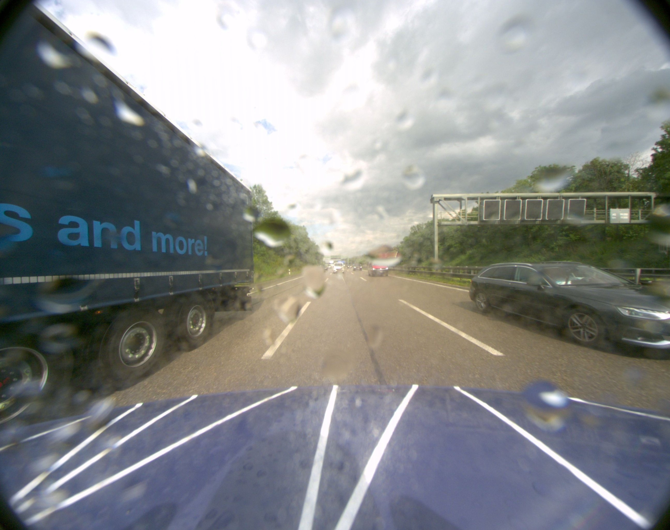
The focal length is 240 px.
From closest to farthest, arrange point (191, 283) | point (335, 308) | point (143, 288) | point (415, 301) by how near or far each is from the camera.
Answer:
point (143, 288) < point (191, 283) < point (335, 308) < point (415, 301)

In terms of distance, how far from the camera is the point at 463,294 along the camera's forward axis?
782cm

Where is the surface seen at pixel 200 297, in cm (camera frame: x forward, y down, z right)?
(452, 57, -260)

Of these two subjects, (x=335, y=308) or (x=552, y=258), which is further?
(x=552, y=258)

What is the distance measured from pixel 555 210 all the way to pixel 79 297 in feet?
97.8

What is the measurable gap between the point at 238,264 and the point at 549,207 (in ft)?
88.8

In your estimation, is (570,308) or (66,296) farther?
(570,308)

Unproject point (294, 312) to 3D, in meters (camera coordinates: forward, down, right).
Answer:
(8.40, 1.60, -1.48)

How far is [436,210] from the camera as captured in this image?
22104 mm

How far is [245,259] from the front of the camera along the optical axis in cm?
677

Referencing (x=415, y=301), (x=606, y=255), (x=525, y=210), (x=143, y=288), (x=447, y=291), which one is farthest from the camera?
(x=606, y=255)

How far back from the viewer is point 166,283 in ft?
12.0

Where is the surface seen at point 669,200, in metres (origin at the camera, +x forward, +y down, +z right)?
(22.59, -6.40, 32.03)

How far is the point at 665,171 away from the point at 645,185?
927 cm

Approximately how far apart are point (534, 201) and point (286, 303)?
24056 mm

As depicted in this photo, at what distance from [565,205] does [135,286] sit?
30.5 m

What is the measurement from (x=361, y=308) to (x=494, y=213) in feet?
64.2

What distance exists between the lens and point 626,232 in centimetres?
3832

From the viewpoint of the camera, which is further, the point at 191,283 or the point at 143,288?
the point at 191,283

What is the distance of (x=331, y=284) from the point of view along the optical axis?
785 inches

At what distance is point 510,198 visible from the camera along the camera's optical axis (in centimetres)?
2265

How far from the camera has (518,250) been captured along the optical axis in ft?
151

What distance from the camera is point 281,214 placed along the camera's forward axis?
55.1m
